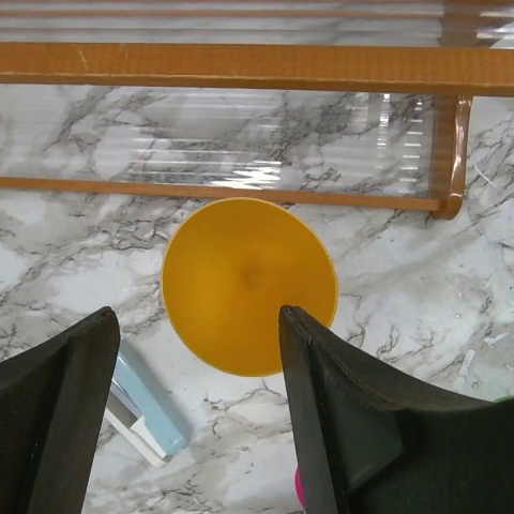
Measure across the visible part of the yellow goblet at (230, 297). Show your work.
Actual size ~ 8.0 cm
Edge pixels: (183, 342), (308, 226)
Size in pixels = sqrt((308 - 183)**2 + (342 - 226)**2) = 171 px
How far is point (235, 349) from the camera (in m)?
0.215
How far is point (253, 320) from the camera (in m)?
0.257
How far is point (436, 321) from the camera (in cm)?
34.3
